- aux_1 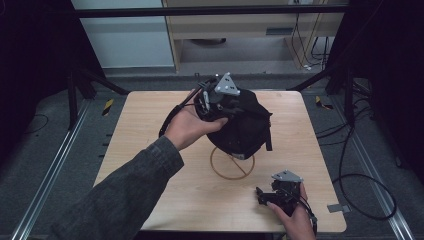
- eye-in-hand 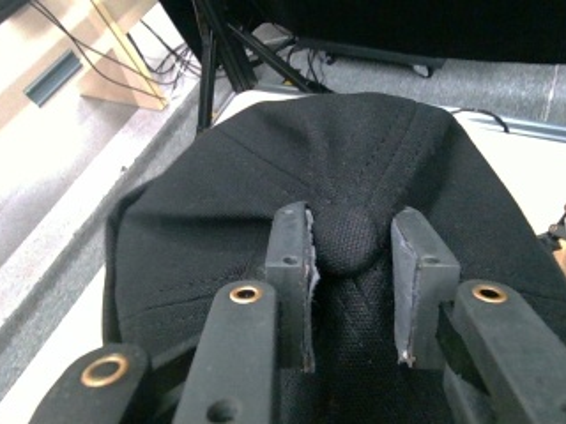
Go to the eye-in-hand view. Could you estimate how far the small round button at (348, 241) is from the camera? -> About 96 mm
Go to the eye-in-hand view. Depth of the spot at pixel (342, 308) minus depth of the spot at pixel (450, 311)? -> About 21 mm
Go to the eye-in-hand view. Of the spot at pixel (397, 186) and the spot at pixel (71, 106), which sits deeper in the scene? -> The spot at pixel (71, 106)
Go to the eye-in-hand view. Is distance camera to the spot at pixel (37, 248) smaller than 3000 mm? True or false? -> True
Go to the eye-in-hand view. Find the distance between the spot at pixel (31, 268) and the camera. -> About 1393 mm
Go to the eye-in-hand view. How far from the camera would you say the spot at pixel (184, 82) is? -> About 1758 mm
